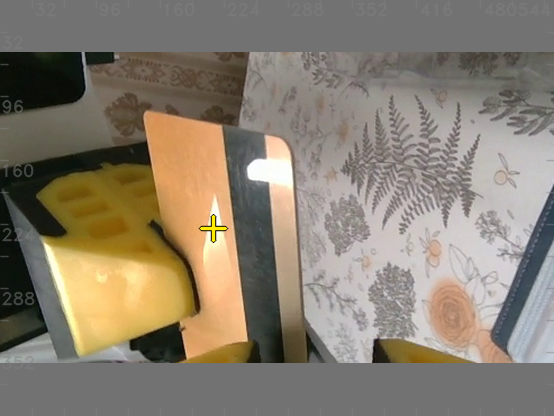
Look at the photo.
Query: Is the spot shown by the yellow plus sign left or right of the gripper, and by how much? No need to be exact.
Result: With respect to the gripper tips, the lateral displacement of the spot shown by the yellow plus sign is 0.02 m left.
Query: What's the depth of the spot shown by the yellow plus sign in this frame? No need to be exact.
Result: The distance between the camera and the spot shown by the yellow plus sign comes out to 0.09 m.
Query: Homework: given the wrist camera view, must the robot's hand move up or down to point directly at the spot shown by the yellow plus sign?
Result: For the fingers to point right at the spot shown by the yellow plus sign, the wrist-cam view says move up.
